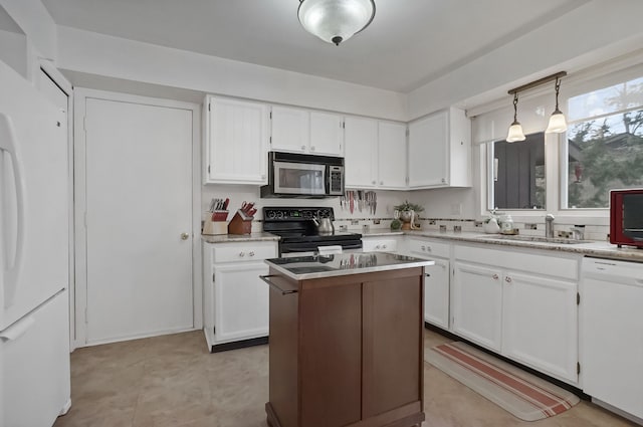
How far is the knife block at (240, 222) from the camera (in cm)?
318.2
